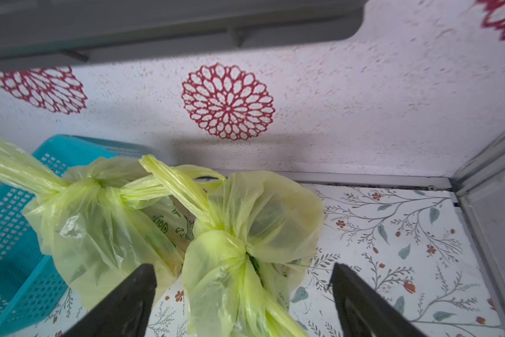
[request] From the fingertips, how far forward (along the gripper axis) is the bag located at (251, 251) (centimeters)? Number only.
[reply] 7.2
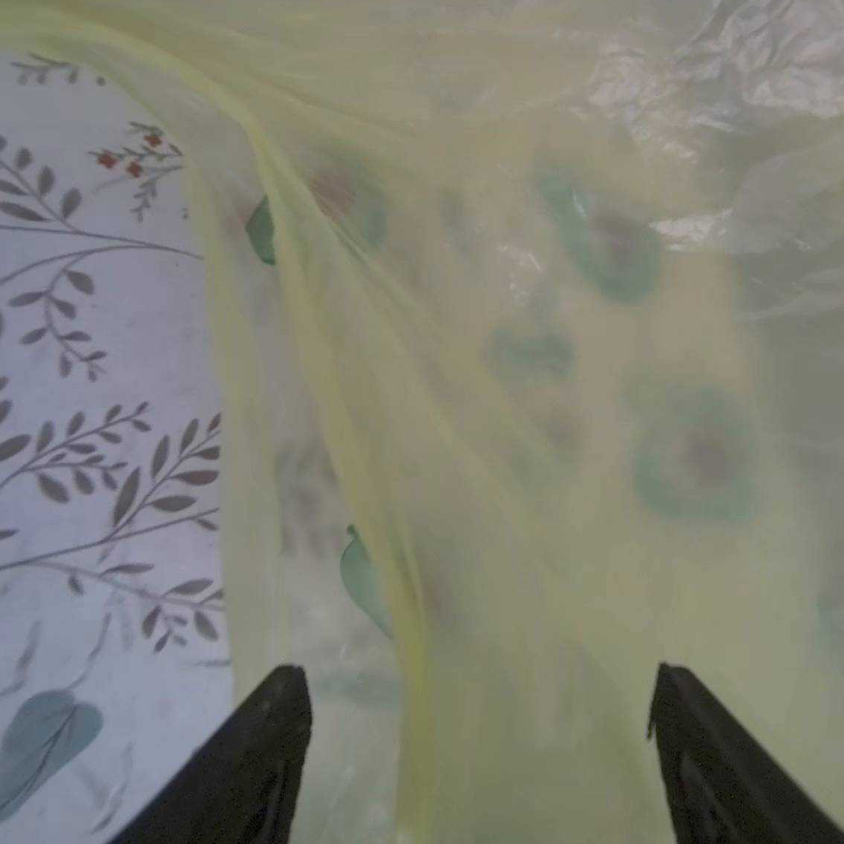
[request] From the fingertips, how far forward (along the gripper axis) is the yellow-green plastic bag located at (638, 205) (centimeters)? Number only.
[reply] 13.7
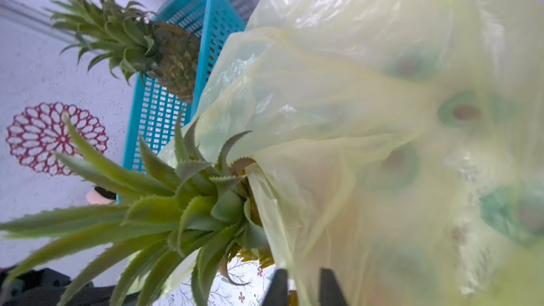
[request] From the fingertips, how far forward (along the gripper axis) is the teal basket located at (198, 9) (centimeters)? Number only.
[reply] 37.7
